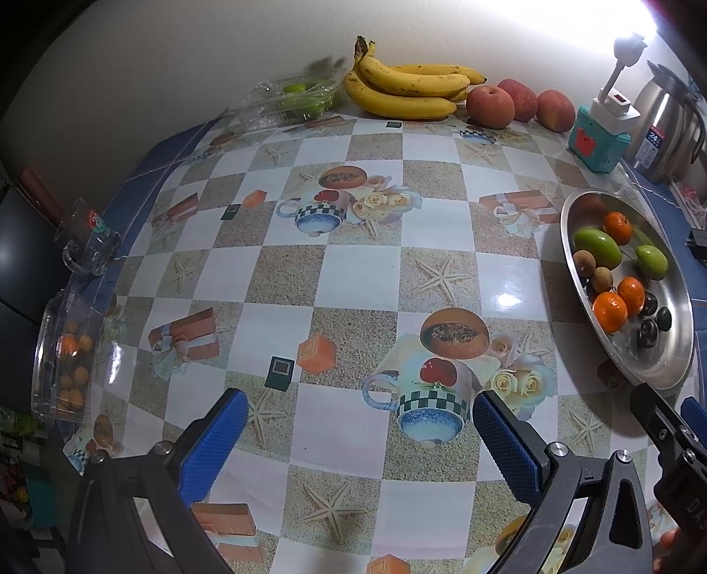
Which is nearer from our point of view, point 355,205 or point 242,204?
point 355,205

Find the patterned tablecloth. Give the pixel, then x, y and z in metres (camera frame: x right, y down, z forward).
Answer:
(353, 273), at (-0.004, -0.031, 0.225)

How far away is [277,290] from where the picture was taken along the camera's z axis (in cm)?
22.8

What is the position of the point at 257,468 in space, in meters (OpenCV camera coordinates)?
(-0.076, 0.119, 0.170)

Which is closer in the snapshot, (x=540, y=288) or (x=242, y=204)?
(x=540, y=288)

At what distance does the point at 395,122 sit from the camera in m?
0.313

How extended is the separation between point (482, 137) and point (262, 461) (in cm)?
43.6

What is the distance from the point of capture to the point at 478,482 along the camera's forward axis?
0.487ft

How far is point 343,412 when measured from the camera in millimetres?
181

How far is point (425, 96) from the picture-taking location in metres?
0.285

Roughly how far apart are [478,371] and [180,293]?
0.957 ft

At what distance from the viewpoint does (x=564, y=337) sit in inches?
7.04

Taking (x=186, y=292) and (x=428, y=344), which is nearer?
(x=428, y=344)

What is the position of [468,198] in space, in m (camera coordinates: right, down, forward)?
(0.112, -0.115, 0.243)

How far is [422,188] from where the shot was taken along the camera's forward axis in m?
0.256

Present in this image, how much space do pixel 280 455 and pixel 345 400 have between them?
6.5 centimetres

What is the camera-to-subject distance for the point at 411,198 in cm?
25.1

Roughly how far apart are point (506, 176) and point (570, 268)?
14.8 cm
